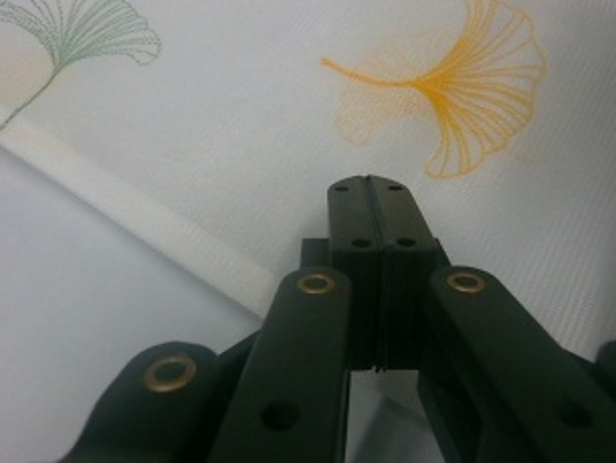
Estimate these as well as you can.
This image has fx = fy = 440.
Does the surface at (594, 350) appear closer to the camera than the surface at (17, 239) in this picture?
Answer:
yes
Camera-to-surface at (150, 154) range? Roughly is fine.
Answer:
Around 13 cm.
The surface at (544, 118) is how far from the surface at (566, 203)? Roughly is fine.
Answer:
Best guess: 3 cm.
